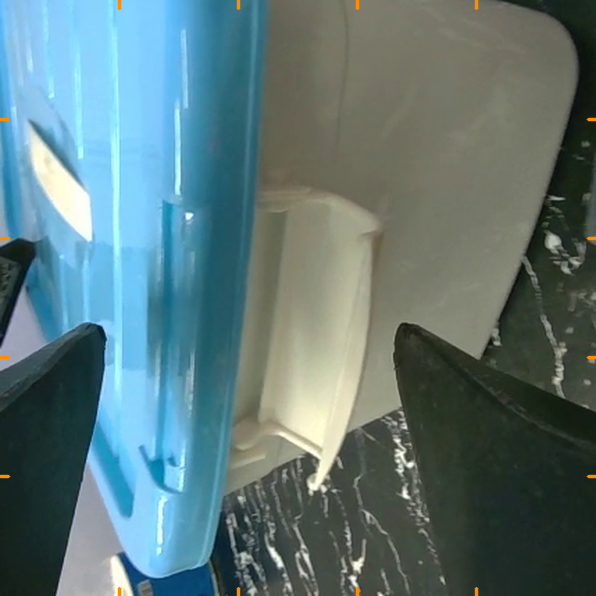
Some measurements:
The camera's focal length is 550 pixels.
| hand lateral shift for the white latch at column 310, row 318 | 1.6 centimetres right |
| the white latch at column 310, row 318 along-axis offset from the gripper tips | 0.6 centimetres |
